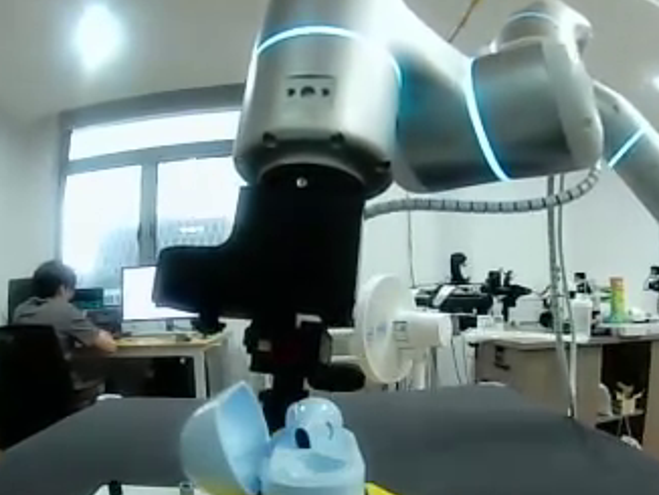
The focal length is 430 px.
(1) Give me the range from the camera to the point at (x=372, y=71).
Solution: Depth: 0.8 ft.
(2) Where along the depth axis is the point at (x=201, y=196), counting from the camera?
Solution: The depth is 9.7 ft.
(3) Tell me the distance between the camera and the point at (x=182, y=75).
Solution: It's 8.6 ft away.
